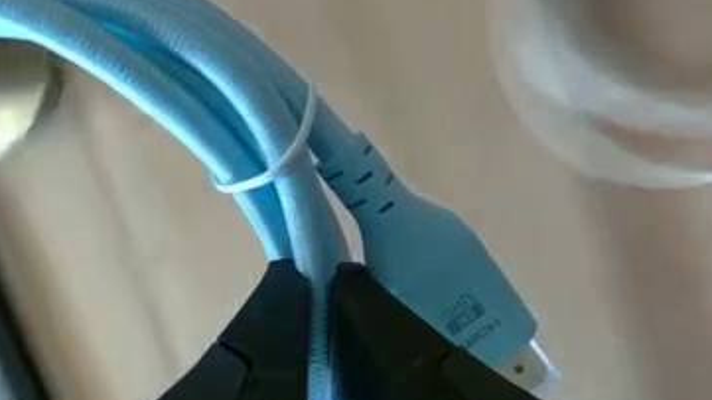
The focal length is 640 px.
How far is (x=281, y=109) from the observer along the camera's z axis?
0.337 feet

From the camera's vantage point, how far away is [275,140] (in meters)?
0.10

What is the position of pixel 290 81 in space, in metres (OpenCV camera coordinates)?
(-0.011, -0.020, 0.106)

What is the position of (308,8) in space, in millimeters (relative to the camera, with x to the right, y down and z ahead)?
(-22, -86, 284)

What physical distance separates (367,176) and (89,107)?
0.841 feet

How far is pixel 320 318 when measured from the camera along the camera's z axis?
96 millimetres

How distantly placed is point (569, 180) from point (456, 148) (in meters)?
0.05

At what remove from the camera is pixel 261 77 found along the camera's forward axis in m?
0.10

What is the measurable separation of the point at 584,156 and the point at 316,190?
0.21 m

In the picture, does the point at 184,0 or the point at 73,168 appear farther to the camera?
the point at 73,168

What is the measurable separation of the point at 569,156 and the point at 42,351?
0.32m

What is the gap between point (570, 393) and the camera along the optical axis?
0.32 metres

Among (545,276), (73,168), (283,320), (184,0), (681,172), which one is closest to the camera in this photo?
(283,320)

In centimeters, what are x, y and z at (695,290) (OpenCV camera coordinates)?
(14.3, 3.9, 29.4)

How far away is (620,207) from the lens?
289 millimetres

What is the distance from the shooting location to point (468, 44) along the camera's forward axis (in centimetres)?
27.8

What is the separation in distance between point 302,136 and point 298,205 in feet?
0.04

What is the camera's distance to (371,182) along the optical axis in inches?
4.33

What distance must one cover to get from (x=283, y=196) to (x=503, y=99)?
19.9 centimetres

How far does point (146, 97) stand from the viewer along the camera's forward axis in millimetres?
98

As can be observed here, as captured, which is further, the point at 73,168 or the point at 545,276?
the point at 73,168

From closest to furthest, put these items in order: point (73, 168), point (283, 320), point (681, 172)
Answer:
point (283, 320) → point (681, 172) → point (73, 168)
